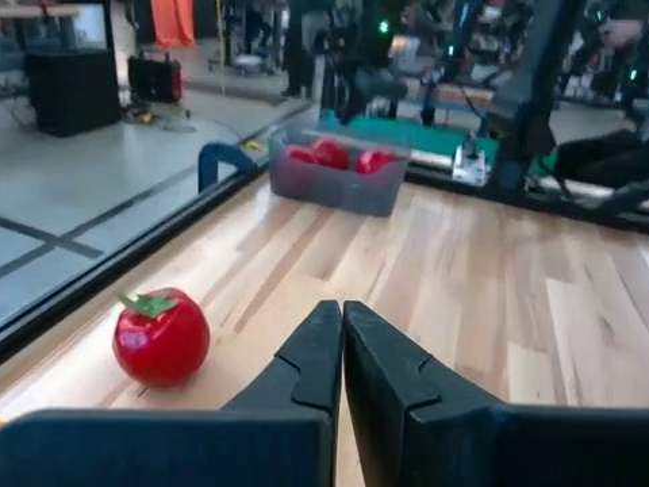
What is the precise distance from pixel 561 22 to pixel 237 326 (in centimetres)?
55.4

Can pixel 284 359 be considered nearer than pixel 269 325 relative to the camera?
Yes

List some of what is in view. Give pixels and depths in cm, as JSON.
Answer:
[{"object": "red fruit", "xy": [160, 336], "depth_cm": 28.4}]

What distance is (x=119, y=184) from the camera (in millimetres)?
2674

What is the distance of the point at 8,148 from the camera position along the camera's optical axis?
2.98 meters

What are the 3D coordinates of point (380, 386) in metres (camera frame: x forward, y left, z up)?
(0.070, -0.009, -0.023)

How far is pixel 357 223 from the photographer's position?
0.58m

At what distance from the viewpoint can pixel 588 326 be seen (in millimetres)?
440

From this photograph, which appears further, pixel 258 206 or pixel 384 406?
pixel 258 206

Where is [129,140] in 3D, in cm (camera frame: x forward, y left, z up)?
(340.3, 155.4, 82.1)

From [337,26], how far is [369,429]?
0.51 m

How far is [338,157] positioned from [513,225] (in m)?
0.26

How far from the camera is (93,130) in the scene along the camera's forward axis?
3.52 metres

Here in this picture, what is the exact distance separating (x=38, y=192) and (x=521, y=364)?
9.183ft

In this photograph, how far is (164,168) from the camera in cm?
299.3

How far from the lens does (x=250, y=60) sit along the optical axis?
18.355 ft

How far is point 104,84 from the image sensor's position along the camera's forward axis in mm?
3493

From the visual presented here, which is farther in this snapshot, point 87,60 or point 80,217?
point 87,60
